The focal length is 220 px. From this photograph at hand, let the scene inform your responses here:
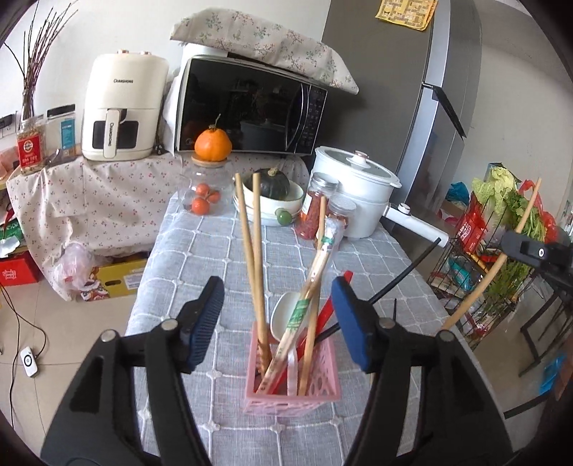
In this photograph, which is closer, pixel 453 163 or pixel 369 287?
pixel 369 287

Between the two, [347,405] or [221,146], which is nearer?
[347,405]

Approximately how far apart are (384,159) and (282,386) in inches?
29.04

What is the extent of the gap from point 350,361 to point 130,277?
2.015 ft

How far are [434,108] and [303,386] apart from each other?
766 mm

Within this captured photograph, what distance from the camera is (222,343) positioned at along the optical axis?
0.250 m

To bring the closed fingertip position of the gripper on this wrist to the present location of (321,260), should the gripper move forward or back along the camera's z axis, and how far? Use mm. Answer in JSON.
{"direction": "forward", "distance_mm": 39}

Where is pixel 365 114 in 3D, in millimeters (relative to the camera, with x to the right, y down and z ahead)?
(331, -412, 701)

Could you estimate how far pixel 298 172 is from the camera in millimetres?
783

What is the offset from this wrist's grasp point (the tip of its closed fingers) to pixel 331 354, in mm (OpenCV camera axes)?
(49, 80, 38)

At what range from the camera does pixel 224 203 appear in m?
0.550

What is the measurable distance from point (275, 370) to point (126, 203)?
556 millimetres

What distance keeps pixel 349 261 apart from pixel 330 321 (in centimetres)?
18.1

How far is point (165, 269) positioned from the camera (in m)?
0.324

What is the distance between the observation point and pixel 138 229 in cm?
54.1

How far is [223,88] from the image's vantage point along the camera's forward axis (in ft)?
1.489

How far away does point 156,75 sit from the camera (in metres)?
0.403

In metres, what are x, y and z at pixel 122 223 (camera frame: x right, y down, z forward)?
(-0.433, -0.007, 0.508)

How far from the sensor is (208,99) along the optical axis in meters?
0.453

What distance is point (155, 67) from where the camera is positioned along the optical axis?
38.4cm

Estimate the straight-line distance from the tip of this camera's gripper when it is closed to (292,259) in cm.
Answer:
30.2

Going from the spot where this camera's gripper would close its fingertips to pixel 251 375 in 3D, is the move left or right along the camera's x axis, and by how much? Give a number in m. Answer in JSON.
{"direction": "left", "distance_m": 0.019}

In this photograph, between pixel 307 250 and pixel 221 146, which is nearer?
pixel 221 146

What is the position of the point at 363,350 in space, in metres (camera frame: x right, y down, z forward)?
(0.032, 0.046, 0.067)

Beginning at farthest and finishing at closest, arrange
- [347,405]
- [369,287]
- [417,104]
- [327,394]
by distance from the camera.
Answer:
[417,104] → [369,287] → [347,405] → [327,394]

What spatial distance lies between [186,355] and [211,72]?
21.69 inches

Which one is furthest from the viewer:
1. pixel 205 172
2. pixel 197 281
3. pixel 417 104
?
pixel 417 104
